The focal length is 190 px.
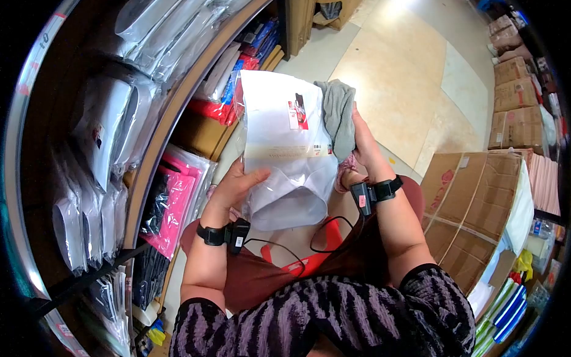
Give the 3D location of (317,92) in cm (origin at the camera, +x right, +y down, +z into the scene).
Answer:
(6.7, -18.2, 36.5)

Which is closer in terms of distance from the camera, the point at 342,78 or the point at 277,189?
the point at 277,189

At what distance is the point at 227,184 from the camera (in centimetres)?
30.5

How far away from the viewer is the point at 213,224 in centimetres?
31.6

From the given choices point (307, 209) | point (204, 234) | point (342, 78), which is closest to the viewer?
point (204, 234)

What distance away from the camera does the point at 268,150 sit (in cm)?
29.8

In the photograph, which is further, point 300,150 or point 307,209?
point 307,209

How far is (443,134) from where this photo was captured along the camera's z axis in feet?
2.747

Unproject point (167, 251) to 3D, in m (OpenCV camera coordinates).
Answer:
(-0.388, 0.240, 0.498)

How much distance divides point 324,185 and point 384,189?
0.404ft

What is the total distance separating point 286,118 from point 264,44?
0.513 meters

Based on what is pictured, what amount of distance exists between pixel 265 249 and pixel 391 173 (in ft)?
2.249

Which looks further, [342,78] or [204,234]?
[342,78]

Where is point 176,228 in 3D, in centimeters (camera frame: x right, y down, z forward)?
(-34.1, 15.3, 50.3)

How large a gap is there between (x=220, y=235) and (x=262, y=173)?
0.143m

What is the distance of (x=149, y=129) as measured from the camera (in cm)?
30.7

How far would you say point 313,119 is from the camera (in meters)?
0.342

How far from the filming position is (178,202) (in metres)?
0.498

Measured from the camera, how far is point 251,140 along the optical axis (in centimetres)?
27.8

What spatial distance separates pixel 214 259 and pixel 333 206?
594 millimetres

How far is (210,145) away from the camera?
72.0cm

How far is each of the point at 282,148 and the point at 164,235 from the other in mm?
483

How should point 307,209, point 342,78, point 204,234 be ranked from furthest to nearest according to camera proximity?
point 342,78
point 307,209
point 204,234
